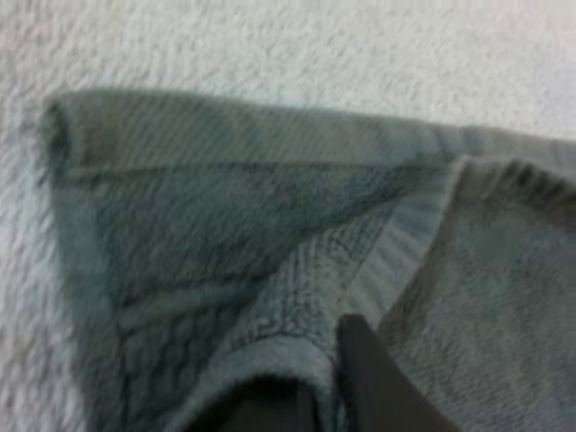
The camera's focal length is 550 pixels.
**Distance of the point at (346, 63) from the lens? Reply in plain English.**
The distance from the camera to the point at (346, 63) is 17.7cm.

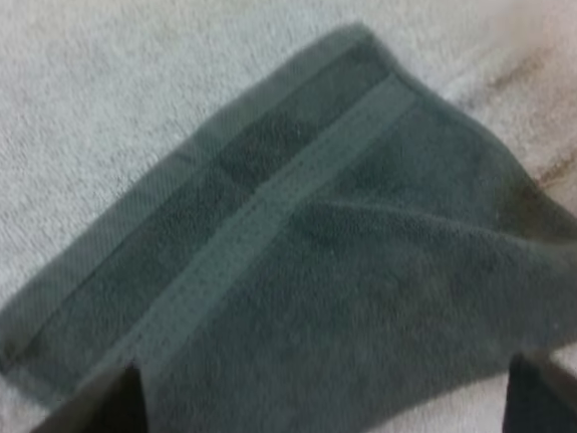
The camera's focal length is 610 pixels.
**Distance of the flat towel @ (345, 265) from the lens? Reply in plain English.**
The distance from the camera to the flat towel @ (345, 265) is 32.5cm.

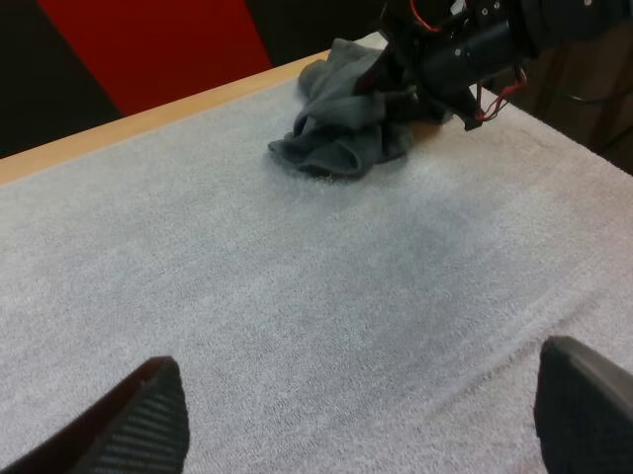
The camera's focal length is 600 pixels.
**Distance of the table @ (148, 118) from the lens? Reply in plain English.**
The distance from the camera to the table @ (148, 118) is 70.6cm.

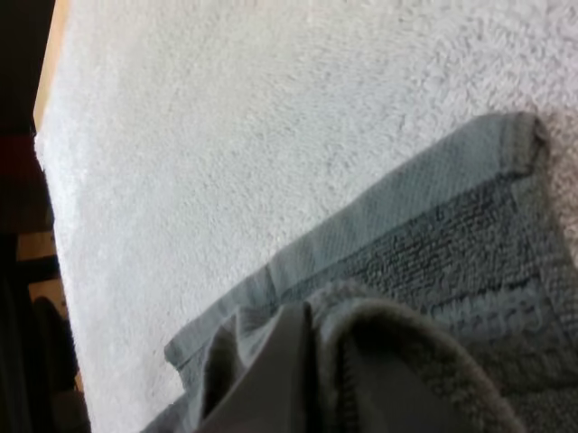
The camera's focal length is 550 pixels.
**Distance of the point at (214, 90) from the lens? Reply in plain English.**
The distance from the camera to the point at (214, 90) is 25.1cm.

